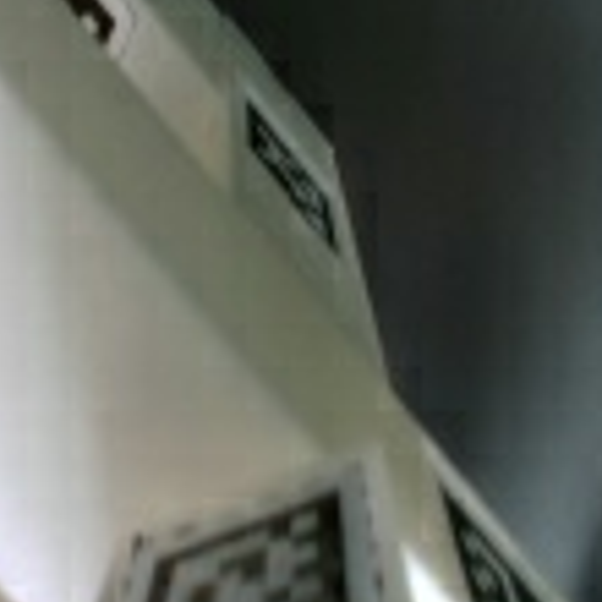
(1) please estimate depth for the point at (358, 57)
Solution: 19.5 cm
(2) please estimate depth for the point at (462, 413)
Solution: 21.8 cm
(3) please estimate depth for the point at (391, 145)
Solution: 20.1 cm
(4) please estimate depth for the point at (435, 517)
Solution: 11.9 cm
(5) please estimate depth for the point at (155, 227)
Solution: 9.8 cm
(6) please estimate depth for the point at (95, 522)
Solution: 9.8 cm
